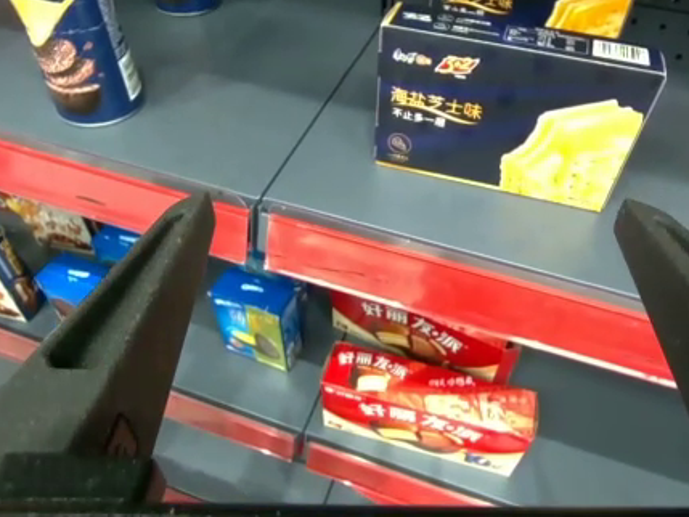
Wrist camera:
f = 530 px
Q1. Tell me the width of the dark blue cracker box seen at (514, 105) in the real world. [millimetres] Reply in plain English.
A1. Something like 108 mm.

